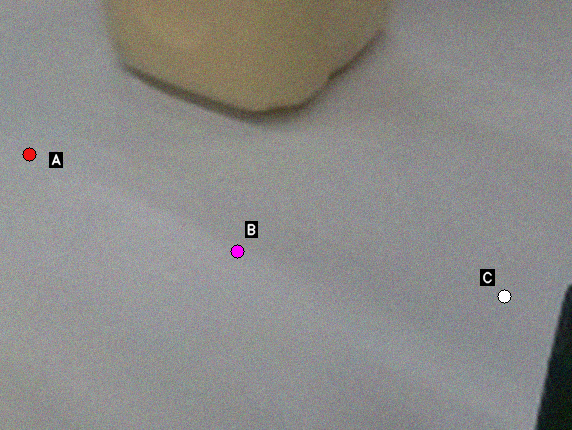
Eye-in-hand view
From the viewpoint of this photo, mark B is 214 mm away.
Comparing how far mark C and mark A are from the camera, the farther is mark A.
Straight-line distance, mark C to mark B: 70 mm.
